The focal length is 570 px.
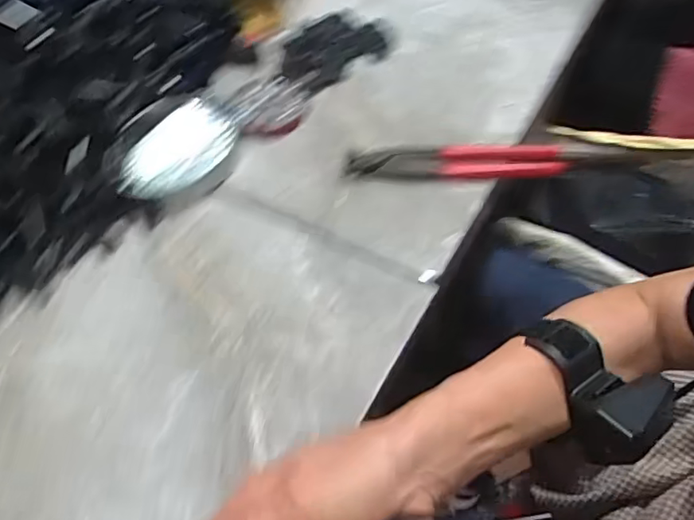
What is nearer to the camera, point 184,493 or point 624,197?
point 184,493

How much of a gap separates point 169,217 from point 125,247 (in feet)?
0.153

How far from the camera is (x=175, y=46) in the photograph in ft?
2.040

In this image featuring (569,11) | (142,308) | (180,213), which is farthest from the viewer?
(569,11)

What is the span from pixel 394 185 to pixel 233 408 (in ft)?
0.805

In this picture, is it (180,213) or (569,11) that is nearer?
(180,213)

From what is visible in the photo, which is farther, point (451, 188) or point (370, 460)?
point (451, 188)

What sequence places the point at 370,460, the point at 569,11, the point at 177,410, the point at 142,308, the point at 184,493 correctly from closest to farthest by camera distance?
the point at 370,460 < the point at 184,493 < the point at 177,410 < the point at 142,308 < the point at 569,11

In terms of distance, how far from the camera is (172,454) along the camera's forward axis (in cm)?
38.8

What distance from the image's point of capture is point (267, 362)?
430 millimetres

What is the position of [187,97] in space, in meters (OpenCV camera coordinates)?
(-0.161, -0.164, 0.574)

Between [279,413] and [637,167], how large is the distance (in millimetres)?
619

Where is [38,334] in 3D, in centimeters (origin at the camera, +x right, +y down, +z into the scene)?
(-24.1, 5.8, 44.6)

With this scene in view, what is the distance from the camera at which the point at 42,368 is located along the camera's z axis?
0.425m

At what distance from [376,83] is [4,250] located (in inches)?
15.36

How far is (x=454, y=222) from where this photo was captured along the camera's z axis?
1.649 ft

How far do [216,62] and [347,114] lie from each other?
172 mm

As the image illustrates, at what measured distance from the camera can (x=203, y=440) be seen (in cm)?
39.4

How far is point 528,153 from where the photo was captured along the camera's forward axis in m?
0.530

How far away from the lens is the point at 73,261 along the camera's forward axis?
1.587 ft

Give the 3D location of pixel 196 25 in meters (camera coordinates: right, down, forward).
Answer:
(-0.166, -0.259, 0.629)

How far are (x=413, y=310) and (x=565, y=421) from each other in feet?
0.491

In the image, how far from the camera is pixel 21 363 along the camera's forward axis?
42.9 centimetres
